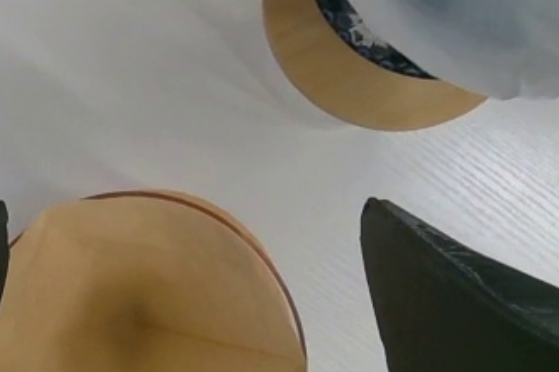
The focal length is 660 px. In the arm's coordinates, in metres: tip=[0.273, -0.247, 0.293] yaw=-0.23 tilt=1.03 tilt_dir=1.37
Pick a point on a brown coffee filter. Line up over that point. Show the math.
Brown coffee filter: at (146, 345)
Spot straight below the gripper: (198, 220)
Gap right in the picture ≈ -0.025 m
Gap up in the picture ≈ -0.052 m
Picture right, in the arm's axes = (cos(yaw), sin(yaw)) = (cos(-0.23), sin(-0.23)) = (0.974, -0.228)
Picture up, in the arm's axes = (-sin(yaw), cos(yaw)) = (0.228, 0.974)
Move = gap right × picture right + gap up × picture up = -0.025 × (0.974, -0.228) + (-0.052) × (0.228, 0.974) = (-0.036, -0.045) m
Goal = tip + move = (0.273, -0.247) + (-0.036, -0.045) = (0.237, -0.292) m
Distance to move = √((-0.036)² + (-0.045)²) = 0.058 m
Lined up before the move (within 0.02 m)? 0.058 ≥ 0.02, so no
